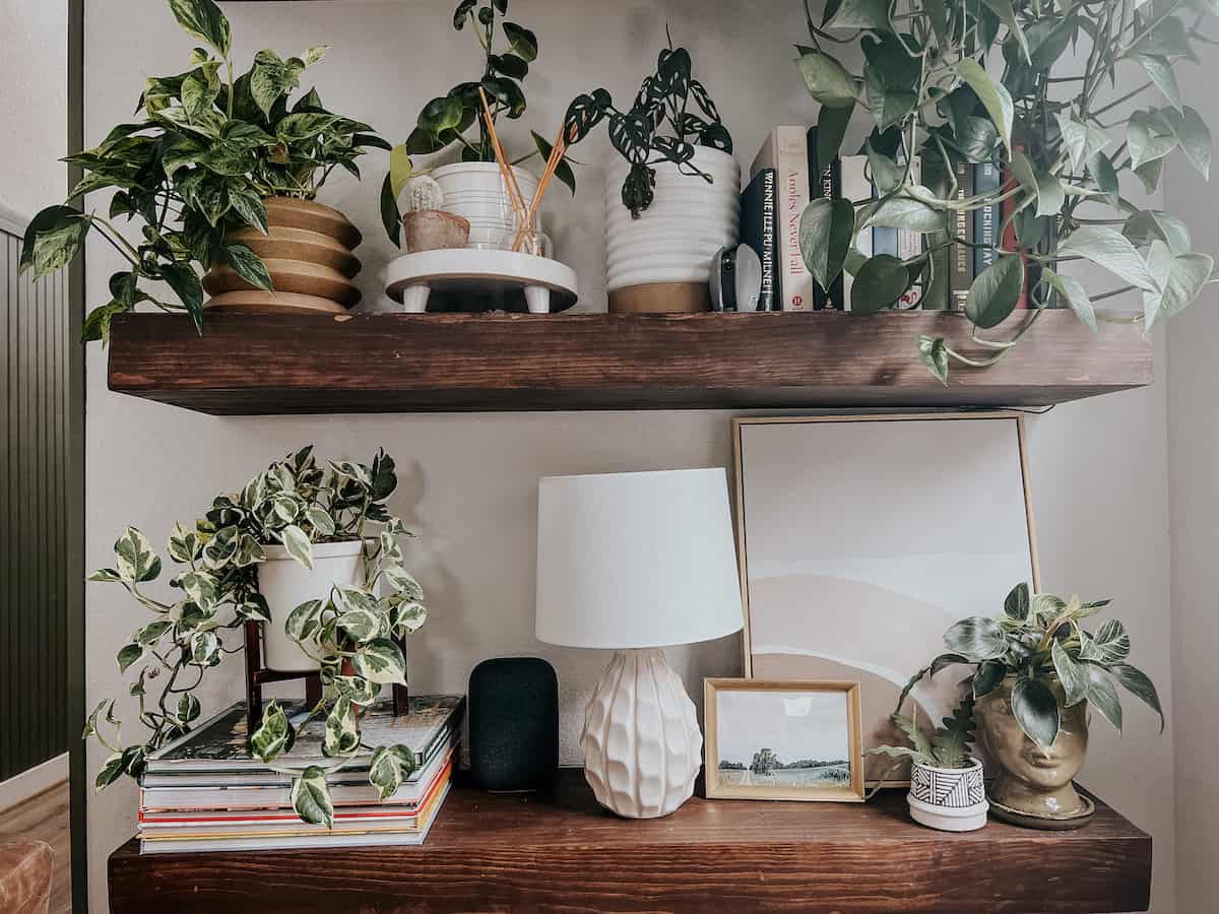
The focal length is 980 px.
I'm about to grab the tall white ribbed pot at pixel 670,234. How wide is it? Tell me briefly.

Something like 0.16 m.

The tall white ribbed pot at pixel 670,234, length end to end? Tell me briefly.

Approximately 0.23 m.

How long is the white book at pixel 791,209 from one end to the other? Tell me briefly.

0.23 m or so.

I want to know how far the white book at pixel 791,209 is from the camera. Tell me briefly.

Roughly 1.21 m.

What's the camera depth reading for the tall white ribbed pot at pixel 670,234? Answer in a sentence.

It's about 1.22 m away.

